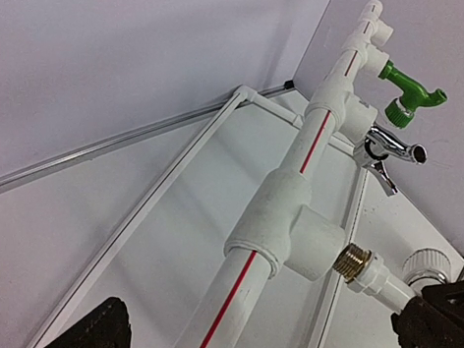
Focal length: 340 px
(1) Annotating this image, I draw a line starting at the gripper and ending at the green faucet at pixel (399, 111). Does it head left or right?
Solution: right
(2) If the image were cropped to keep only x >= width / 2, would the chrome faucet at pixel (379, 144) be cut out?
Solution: no
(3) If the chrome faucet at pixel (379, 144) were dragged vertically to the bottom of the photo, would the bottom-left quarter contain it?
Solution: no
